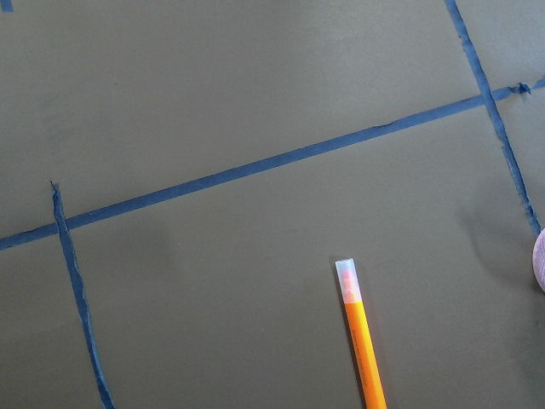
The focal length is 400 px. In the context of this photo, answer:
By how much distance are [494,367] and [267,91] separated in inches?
12.35

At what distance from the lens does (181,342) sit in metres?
0.336

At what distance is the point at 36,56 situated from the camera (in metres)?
0.360

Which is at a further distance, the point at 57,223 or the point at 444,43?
the point at 444,43

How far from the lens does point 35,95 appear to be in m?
0.356

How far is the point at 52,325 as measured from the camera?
335mm

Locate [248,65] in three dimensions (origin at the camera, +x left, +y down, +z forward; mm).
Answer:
(23, -130, 365)

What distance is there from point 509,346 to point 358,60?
0.287m

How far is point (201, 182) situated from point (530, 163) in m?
0.300

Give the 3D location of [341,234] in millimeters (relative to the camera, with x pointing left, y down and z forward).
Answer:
(-61, 25, 350)

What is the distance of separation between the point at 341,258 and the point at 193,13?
0.865 ft

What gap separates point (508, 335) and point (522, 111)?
0.204 m

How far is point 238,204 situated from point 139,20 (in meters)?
0.195

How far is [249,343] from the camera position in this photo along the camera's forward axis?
338 millimetres

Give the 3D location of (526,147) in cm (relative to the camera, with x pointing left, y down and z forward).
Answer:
(-23.3, -5.4, 36.3)

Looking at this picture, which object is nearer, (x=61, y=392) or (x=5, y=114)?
(x=61, y=392)

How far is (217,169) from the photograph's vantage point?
0.354 m

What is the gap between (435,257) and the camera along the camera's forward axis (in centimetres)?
35.0

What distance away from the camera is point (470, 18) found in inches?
14.78

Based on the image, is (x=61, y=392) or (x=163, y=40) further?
(x=163, y=40)

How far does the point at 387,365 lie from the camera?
1.111 ft
